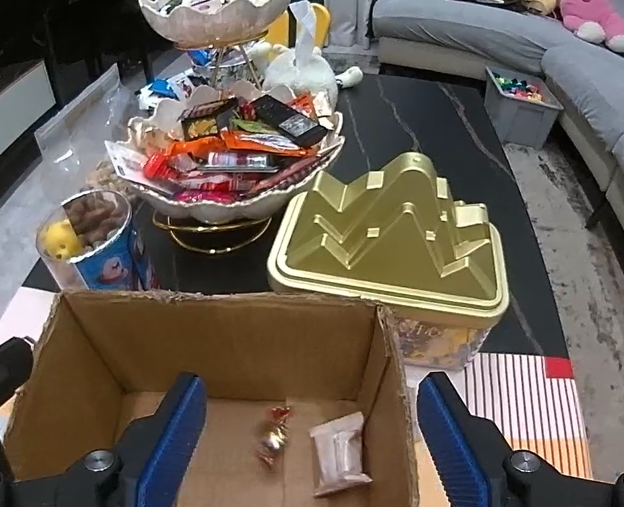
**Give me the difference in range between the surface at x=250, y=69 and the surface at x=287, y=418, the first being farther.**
42.5 cm

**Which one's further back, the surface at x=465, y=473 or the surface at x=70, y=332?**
The surface at x=70, y=332

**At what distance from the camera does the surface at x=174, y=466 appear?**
8.2 cm

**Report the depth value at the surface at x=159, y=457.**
7.6 cm

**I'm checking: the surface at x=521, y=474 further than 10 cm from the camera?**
No

